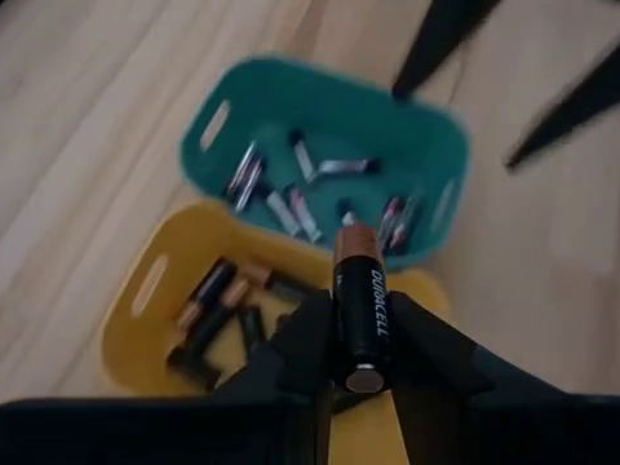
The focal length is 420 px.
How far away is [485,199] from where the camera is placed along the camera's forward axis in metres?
0.290

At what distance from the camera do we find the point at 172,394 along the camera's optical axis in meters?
0.220

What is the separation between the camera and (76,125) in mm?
312

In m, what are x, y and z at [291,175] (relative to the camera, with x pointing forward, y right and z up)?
(0.292, -0.013, 0.040)

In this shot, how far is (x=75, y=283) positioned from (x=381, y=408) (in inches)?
7.93

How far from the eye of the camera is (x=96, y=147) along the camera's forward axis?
11.98 inches

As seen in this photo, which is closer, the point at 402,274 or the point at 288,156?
the point at 402,274

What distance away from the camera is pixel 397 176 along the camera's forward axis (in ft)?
0.968

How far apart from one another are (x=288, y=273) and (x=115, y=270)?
11.1cm

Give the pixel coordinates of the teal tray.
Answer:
(224,116)

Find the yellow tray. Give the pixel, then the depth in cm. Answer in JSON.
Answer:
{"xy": [146, 304], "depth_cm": 22.2}

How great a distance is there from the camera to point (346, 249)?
113 millimetres

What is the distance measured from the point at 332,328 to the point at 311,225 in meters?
0.186

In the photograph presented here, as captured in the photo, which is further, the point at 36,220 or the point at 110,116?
the point at 110,116

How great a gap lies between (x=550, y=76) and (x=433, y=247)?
0.221 meters

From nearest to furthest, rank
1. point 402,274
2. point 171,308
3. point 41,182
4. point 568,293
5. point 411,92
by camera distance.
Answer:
point 411,92
point 402,274
point 171,308
point 568,293
point 41,182

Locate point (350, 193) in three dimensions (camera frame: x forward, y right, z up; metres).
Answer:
(0.288, 0.028, 0.027)

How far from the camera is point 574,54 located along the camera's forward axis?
1.138 feet

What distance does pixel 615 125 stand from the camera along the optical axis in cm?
31.7
